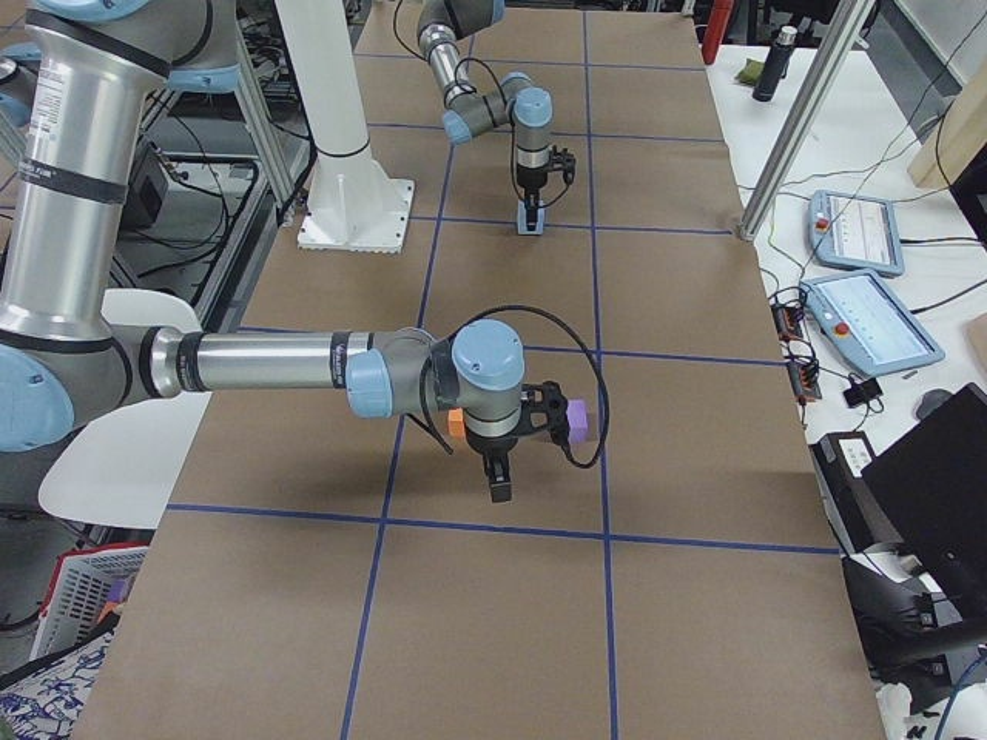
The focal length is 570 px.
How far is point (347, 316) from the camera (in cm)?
128.5
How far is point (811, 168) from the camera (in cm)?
177.5
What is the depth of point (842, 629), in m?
0.917
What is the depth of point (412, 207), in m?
1.493
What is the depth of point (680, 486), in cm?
105.9
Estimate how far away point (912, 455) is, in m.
0.896
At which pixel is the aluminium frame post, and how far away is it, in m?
(845, 28), 1.020 m
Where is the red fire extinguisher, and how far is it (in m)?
(717, 23), 2.002 m
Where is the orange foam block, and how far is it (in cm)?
(457, 430), 109.9 cm
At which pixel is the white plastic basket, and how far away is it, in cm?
(76, 594), 160.9 cm
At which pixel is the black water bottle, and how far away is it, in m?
(776, 67), 1.912 m
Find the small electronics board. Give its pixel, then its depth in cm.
(801, 359), 130.0 cm
